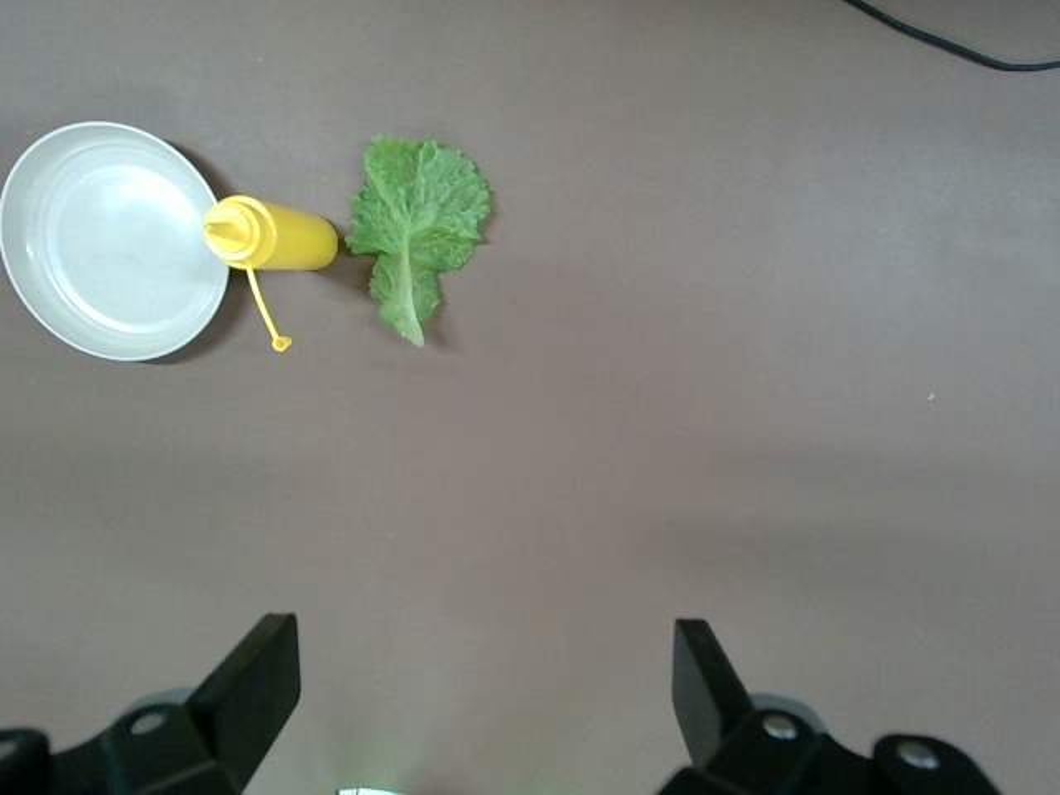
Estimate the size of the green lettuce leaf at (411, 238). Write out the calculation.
Physical size: about 15.7 cm
Edges: (388, 323), (438, 142)
Apparent size = sqrt((438 - 388)^2 + (323 - 142)^2) = 188 px
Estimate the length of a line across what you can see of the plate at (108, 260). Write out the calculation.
Physical size: about 19.8 cm
Edges: (114, 123), (114, 358)
Apparent size = 358 - 123 = 235 px
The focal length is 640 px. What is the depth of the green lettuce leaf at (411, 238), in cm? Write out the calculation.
Distance = focal length * physical size / apparent size = 640 * 15.7 / 188 = 53.4 cm
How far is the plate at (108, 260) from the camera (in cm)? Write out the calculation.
Distance = focal length * physical size / apparent size = 640 * 19.8 / 235 = 53.9 cm
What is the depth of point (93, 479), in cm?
61.4
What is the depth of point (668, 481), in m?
0.59
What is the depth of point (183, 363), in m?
0.59
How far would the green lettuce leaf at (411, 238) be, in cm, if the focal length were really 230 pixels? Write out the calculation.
Distance = focal length * physical size / apparent size = 230 * 15.7 / 188 = 19.2 cm
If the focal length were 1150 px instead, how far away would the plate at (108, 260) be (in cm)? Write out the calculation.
Distance = focal length * physical size / apparent size = 1150 * 19.8 / 235 = 96.9 cm
